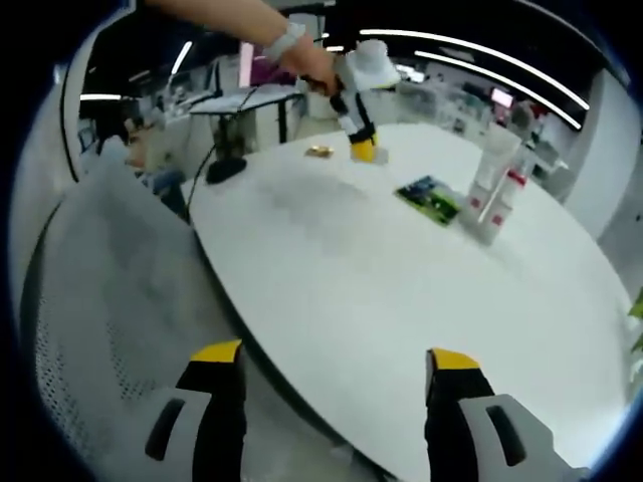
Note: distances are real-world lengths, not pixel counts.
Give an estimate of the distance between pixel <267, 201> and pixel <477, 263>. 34.5 cm.
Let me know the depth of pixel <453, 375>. 7.3 cm.
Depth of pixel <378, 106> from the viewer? 217.6 cm.
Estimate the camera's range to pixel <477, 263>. 26.6 cm.
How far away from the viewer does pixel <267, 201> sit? 33.3 cm.
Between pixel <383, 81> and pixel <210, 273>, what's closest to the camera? Pixel <383, 81>.
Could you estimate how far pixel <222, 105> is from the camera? 46.7 cm.
